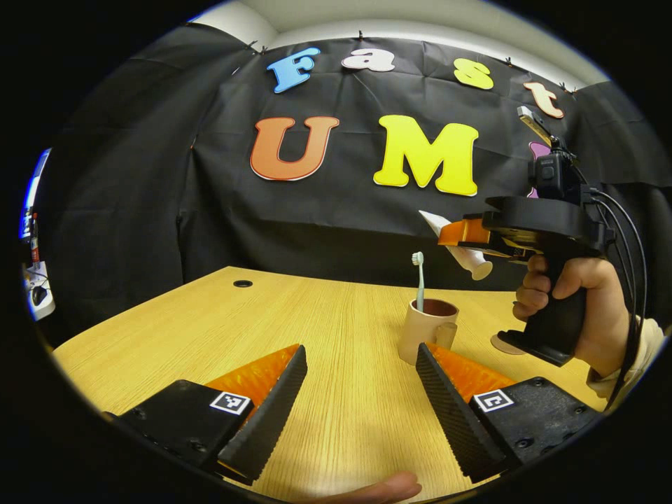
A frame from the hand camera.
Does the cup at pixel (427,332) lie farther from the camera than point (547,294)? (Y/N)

Y

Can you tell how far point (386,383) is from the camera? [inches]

8.8 in

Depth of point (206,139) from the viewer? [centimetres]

62.3 cm

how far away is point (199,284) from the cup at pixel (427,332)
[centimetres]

52.3 cm

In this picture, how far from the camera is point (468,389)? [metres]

0.073 m

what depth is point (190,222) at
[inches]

26.4 in

